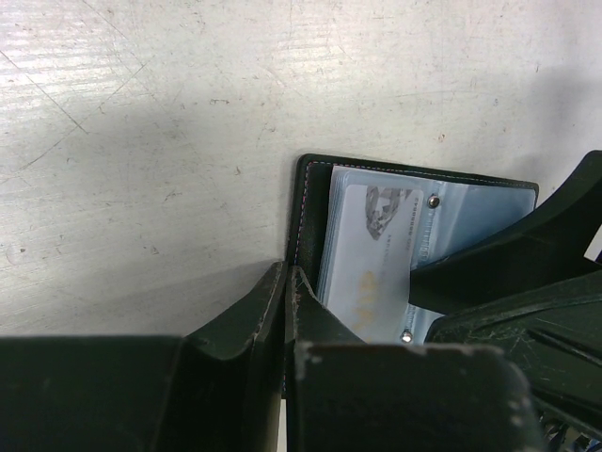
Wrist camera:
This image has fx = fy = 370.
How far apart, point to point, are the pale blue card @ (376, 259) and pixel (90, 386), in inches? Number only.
5.5
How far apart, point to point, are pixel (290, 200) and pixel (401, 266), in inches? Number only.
2.5
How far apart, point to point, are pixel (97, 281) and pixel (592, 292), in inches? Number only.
6.4
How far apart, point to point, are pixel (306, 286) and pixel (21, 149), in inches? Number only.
3.5
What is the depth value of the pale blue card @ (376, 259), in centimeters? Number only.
16.1
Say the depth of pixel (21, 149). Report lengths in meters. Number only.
0.101
